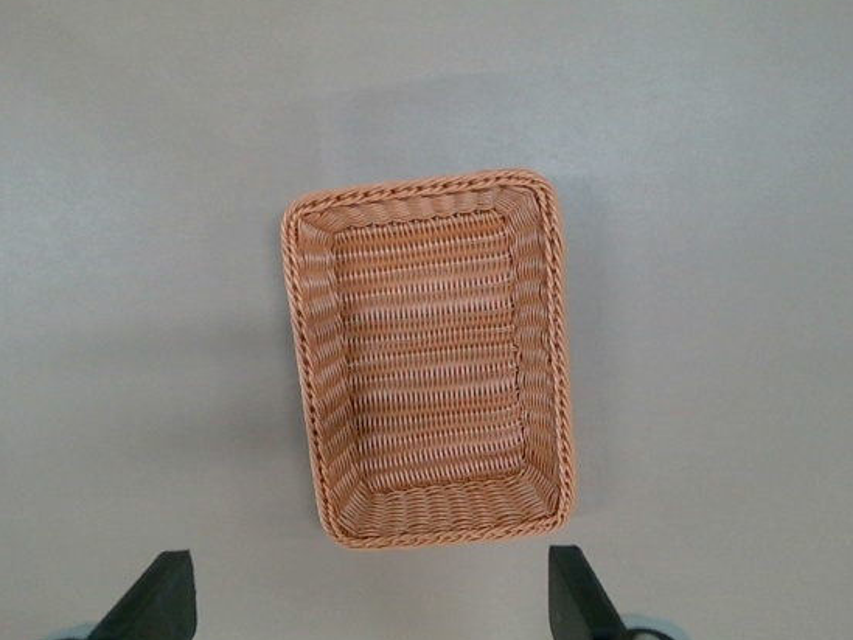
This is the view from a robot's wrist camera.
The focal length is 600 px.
Still short of the basket located at 434,362 after the jaws advance 0.7 m straight ahead? (Y/N)

N

pointing line of jaws within 0.018 m of the basket located at 434,362
(Y/N)

N

